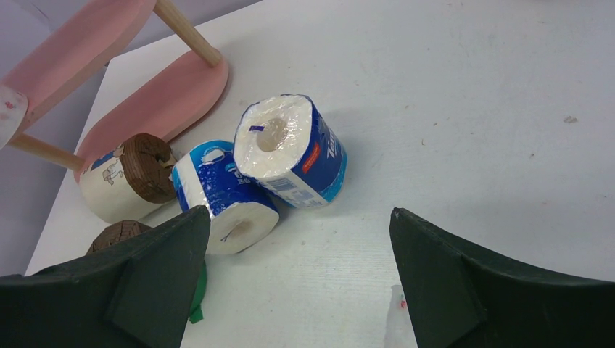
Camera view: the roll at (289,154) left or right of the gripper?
left
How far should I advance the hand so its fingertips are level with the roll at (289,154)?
around 14.1 centimeters
